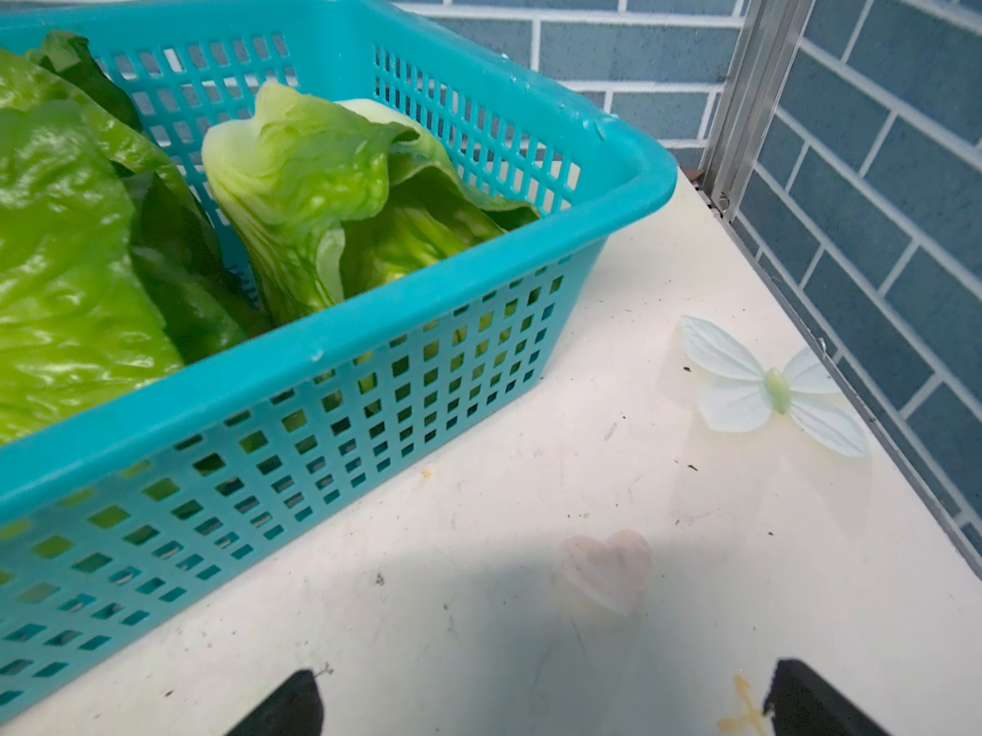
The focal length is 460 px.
To center the gripper's aim on the teal basket located at column 52, row 547, which vertical direction in the camera picture?
Answer:
up
State whether the teal basket located at column 52, row 547 appears left or right of the gripper.
Answer:
left
